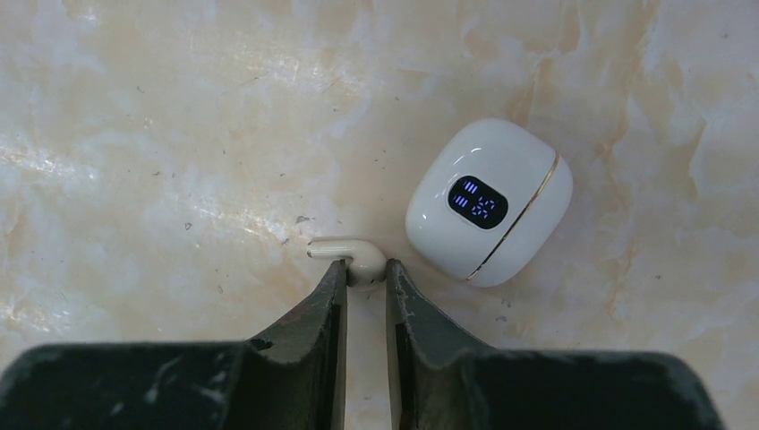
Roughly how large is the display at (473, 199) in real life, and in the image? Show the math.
Actual span ≈ 1.8 cm
Edge pixels: (453, 186), (502, 218)
Span in the image = sqrt((502 - 453)^2 + (218 - 186)^2) = 59 px
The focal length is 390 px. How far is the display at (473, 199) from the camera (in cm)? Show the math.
Depth = focal length * actual span / span in the image = 390 * 1.8 / 59 = 11.9 cm
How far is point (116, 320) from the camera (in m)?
0.16
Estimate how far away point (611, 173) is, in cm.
13.9
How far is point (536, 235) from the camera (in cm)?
12.4
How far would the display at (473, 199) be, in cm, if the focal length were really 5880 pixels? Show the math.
Depth = focal length * actual span / span in the image = 5880 * 1.8 / 59 = 179.4 cm
